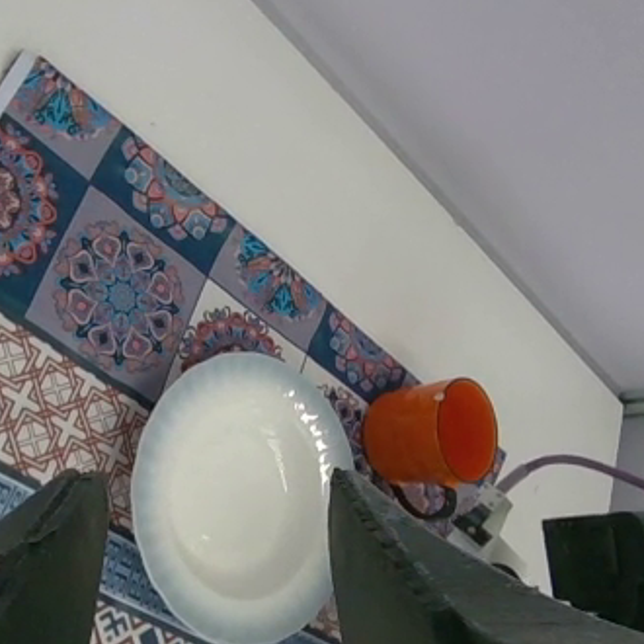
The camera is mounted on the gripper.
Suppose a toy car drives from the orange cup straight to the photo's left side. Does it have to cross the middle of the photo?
yes
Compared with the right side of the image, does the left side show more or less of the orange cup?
less
